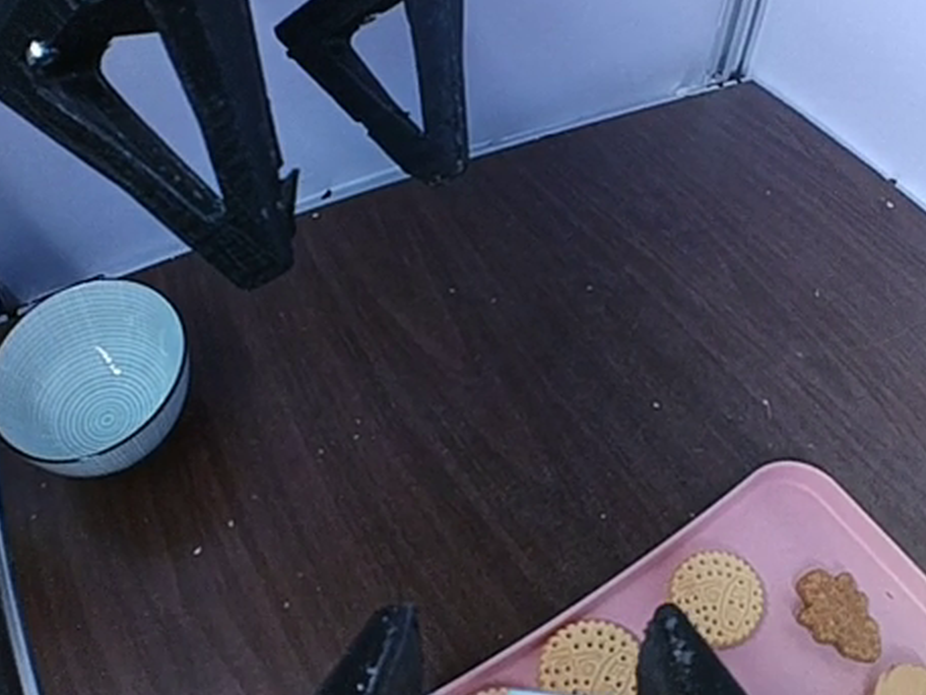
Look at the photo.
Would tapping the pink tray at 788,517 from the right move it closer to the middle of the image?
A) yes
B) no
A
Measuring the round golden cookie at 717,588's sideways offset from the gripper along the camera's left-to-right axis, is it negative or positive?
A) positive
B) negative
A
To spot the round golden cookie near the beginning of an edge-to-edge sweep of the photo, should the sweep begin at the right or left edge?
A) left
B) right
B
